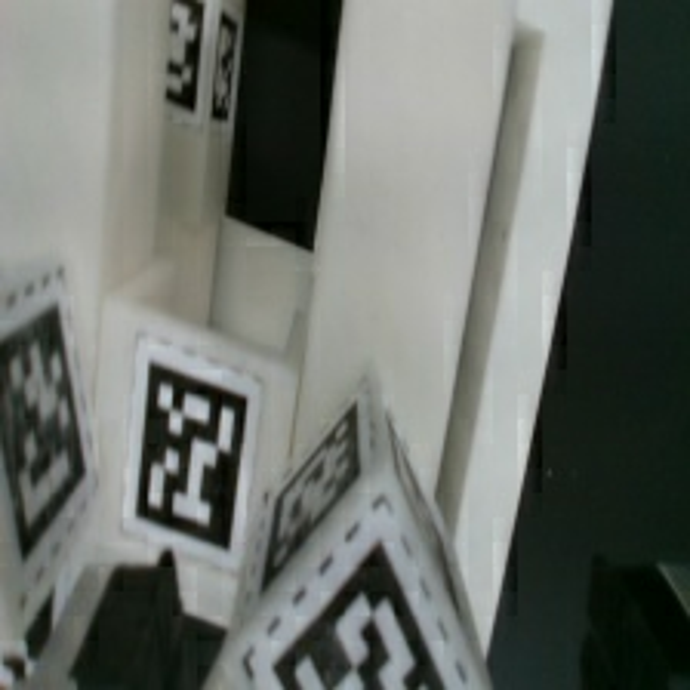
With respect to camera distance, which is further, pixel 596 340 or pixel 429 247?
pixel 596 340

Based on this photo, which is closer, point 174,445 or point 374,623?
point 374,623

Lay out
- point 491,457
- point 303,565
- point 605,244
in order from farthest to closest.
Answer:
point 605,244 → point 491,457 → point 303,565

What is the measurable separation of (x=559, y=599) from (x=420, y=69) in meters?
0.18

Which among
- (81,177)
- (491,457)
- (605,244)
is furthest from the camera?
(605,244)

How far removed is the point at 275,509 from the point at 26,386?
0.147ft

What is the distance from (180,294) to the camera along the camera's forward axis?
6.54 inches

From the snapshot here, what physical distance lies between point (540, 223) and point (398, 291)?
0.09 metres

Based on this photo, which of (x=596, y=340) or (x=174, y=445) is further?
(x=596, y=340)

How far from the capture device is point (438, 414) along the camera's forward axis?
0.10 metres

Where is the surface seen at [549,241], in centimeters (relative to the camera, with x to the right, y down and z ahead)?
(7.0, -1.9, 17.2)

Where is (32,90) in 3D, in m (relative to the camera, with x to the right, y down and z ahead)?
(-0.060, -0.027, 0.092)

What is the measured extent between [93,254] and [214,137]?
83 millimetres

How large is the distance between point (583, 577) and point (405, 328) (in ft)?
0.56

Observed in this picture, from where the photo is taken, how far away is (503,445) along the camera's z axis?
0.593ft

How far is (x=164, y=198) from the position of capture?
6.50 inches

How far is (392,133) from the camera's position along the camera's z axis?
9.5 centimetres

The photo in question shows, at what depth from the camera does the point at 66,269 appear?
96 millimetres

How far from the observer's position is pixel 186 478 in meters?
0.10

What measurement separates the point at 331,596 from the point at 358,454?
14 mm

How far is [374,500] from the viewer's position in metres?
0.07

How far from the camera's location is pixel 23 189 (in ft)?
0.31

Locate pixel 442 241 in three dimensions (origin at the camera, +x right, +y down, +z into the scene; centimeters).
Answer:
(1.9, -1.1, 9.8)
